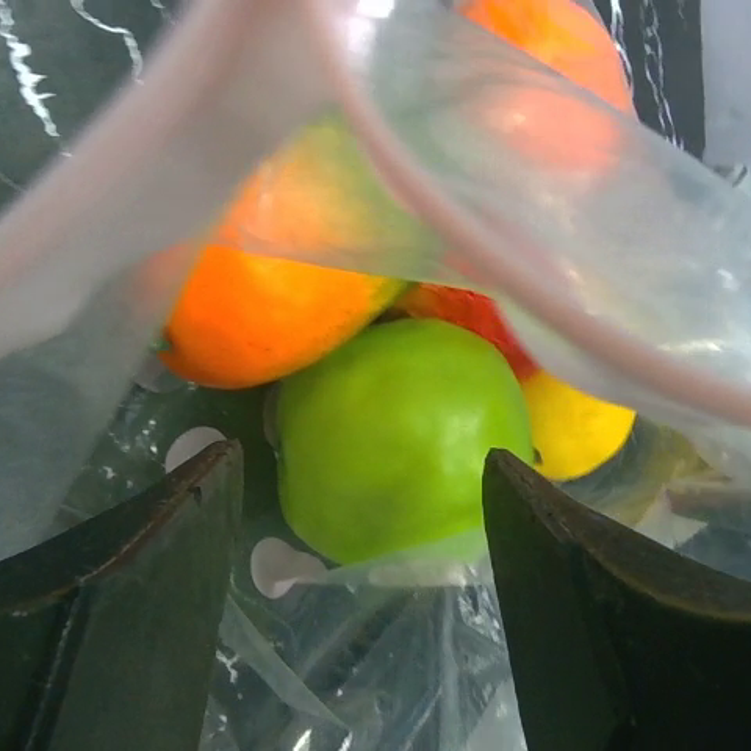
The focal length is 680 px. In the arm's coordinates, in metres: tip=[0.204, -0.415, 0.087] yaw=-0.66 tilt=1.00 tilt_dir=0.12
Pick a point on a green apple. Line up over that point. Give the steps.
Green apple: at (402, 407)
Where the gripper would land: (177, 402)
Gap right in the image: about 0.027 m
Gap up in the image: about 0.004 m
Image right, in the arm's axes = (cos(yaw), sin(yaw)) = (cos(-0.66), sin(-0.66)) = (0.790, -0.613)
Image up, in the arm's axes = (-sin(yaw), cos(yaw)) = (0.613, 0.790)
Move = gap right * image right + gap up * image up = 0.027 * (0.790, -0.613) + 0.004 * (0.613, 0.790) = (0.024, -0.013) m
Target = tip + move = (0.204, -0.415) + (0.024, -0.013) = (0.228, -0.428) m
Distance to move = sqrt(0.024^2 + (-0.013)^2) = 0.027 m
Lined up to begin with (within 0.02 m)? 0.027 >= 0.02, so no
